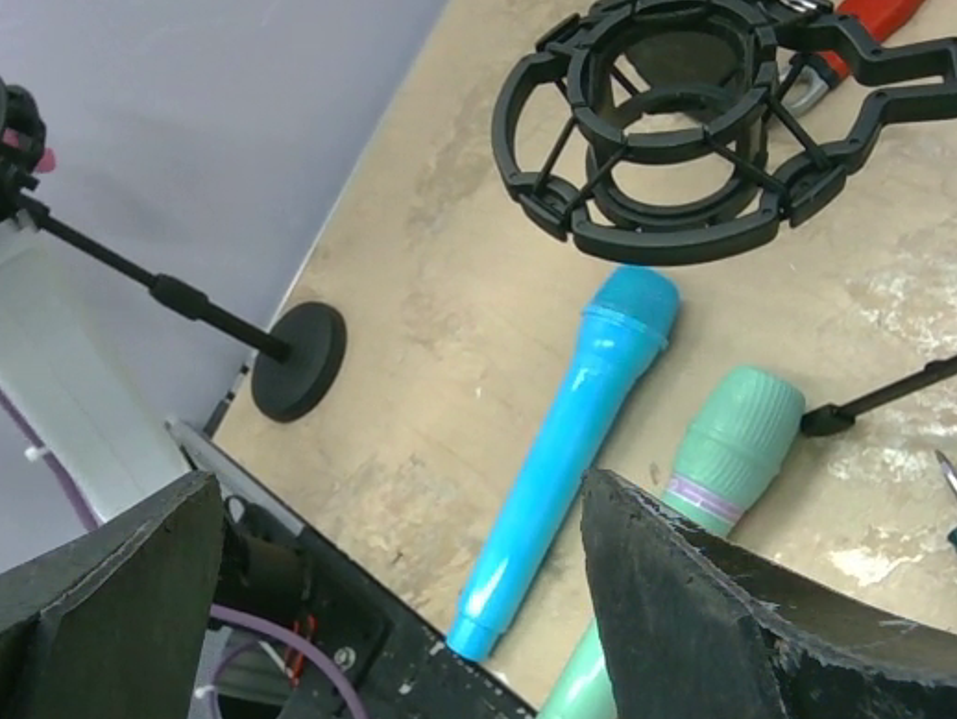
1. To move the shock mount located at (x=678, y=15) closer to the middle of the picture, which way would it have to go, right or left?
Left.
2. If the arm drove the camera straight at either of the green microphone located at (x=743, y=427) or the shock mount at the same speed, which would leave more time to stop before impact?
The green microphone.
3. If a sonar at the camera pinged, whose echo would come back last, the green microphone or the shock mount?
The green microphone.
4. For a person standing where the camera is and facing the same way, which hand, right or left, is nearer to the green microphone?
Right.
